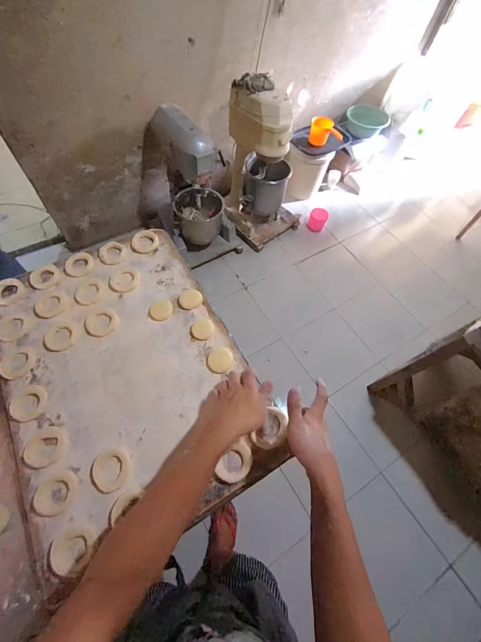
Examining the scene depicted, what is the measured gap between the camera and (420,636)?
4.070 feet

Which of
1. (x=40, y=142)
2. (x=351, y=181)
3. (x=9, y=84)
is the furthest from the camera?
(x=351, y=181)

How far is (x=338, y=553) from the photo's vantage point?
35.3 centimetres

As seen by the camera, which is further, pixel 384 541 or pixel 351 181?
pixel 351 181

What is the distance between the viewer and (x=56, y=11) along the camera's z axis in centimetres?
105.7

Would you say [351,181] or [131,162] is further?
[351,181]

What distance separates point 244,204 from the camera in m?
1.79

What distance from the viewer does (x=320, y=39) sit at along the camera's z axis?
5.398 feet

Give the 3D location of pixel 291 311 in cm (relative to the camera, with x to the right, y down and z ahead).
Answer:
(29.7, -5.3, 169.8)

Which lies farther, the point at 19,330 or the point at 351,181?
the point at 351,181

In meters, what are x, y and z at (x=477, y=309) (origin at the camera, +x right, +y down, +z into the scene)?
(1.265, -0.058, 1.567)

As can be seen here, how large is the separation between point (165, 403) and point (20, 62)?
4.864 feet

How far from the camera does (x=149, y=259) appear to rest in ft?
2.22

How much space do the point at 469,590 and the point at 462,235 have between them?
2020 mm

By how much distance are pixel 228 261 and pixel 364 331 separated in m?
0.91

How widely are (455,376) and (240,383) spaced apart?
1.15 meters

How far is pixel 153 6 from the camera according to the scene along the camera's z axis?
118.9 cm

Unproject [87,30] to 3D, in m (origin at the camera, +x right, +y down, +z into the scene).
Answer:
(-0.626, -1.185, 1.140)

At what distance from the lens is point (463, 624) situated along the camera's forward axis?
1170 millimetres

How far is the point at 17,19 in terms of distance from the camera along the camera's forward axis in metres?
1.01

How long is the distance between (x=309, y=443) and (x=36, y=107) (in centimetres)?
167.5

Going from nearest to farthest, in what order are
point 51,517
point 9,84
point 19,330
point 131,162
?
point 51,517
point 19,330
point 9,84
point 131,162

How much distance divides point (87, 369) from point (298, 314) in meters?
1.32
